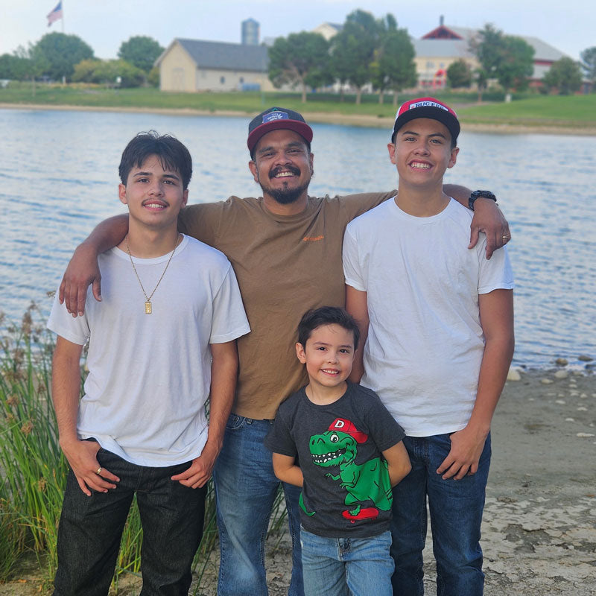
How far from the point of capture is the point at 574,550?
14.0ft

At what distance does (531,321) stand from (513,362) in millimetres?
2397

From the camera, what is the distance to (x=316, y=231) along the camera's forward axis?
3.23 metres

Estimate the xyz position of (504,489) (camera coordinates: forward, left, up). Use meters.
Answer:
(5.42, -1.51, -1.39)

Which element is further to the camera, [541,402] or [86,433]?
[541,402]

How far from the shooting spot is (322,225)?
3.25 metres

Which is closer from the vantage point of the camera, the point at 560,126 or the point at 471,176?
the point at 471,176

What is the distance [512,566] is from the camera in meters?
4.07

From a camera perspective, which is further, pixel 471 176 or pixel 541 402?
pixel 471 176

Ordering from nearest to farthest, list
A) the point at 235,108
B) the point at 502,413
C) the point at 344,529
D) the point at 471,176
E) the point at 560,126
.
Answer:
the point at 344,529 → the point at 502,413 → the point at 471,176 → the point at 560,126 → the point at 235,108

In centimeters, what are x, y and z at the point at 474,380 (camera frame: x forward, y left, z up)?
(296, -70, -33)

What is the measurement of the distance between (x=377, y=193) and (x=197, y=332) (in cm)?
116

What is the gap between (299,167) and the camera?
3.24 meters

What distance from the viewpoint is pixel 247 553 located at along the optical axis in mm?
3168

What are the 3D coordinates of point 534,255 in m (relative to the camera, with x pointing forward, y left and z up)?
(16.53, -5.27, 0.95)

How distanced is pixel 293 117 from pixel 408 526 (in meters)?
1.84

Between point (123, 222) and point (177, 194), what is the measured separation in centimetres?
27

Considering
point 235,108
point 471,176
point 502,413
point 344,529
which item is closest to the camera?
point 344,529

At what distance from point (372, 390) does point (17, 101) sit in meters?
80.0

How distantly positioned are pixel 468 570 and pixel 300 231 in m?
1.57

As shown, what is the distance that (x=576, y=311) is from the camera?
12.6 meters

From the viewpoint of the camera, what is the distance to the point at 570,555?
13.8 ft

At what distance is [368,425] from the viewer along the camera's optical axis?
2.88 m
